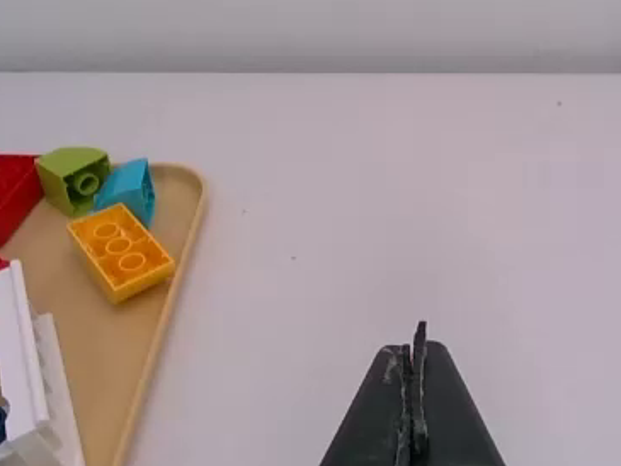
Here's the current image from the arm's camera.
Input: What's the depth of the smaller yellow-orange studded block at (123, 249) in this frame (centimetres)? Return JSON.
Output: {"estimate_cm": 35.0}
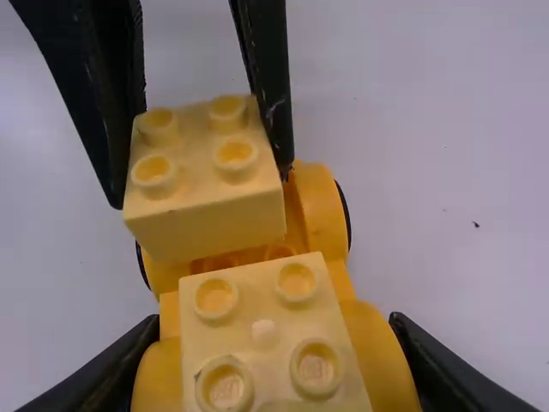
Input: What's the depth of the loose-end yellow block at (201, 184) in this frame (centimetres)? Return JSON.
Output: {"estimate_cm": 6.8}
